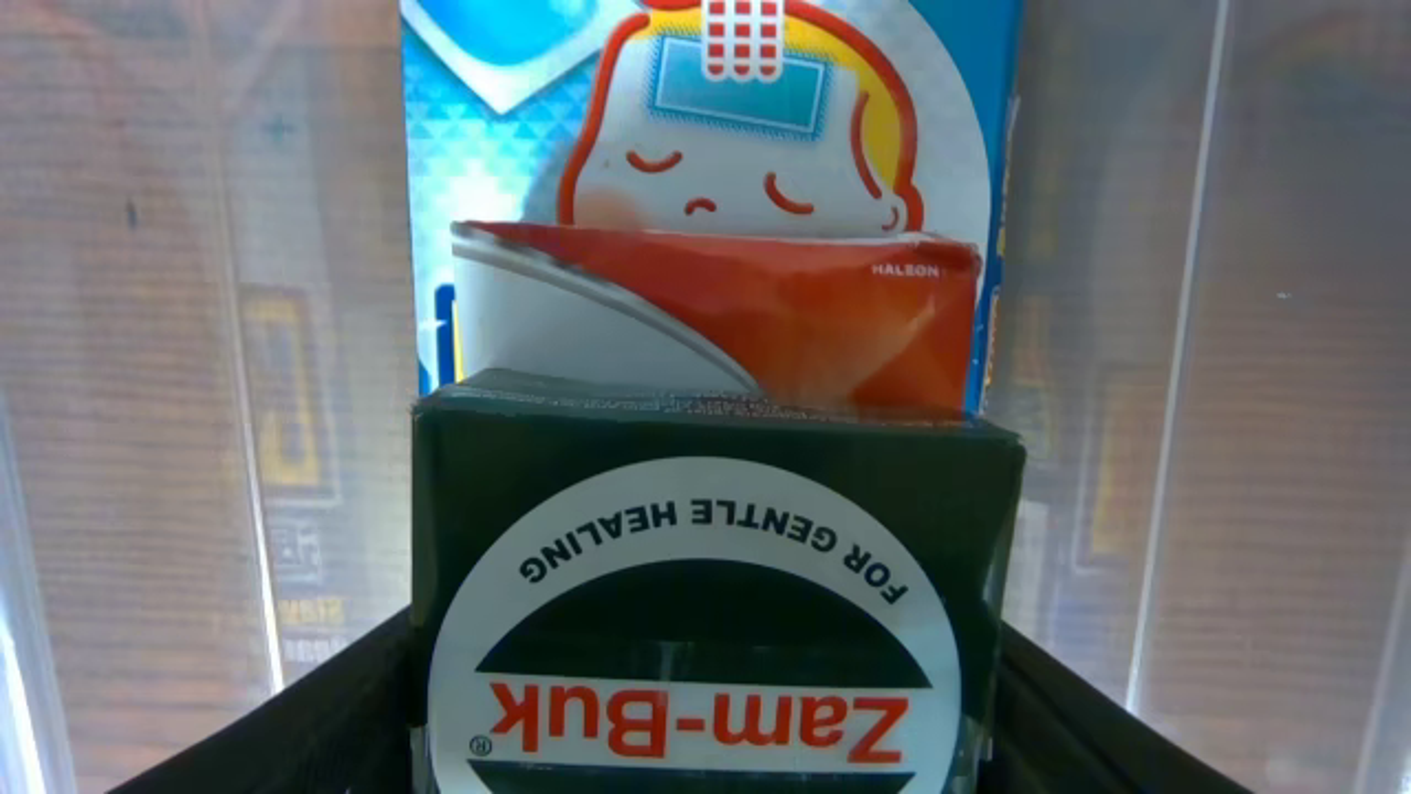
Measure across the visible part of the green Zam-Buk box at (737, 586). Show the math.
Actual size: about 5.9 cm
Edges: (414, 581), (999, 591)
Apparent size = sqrt((999 - 414)^2 + (591 - 581)^2) = 585 px
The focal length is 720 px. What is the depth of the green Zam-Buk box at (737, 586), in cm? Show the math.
Depth = focal length * actual size / apparent size = 720 * 5.9 / 585 = 7.3 cm
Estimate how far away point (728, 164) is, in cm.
12.1
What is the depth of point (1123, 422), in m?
0.162
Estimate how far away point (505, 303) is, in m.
0.099
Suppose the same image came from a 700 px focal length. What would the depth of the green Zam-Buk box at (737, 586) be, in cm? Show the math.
Depth = focal length * actual size / apparent size = 700 * 5.9 / 585 = 7.1 cm
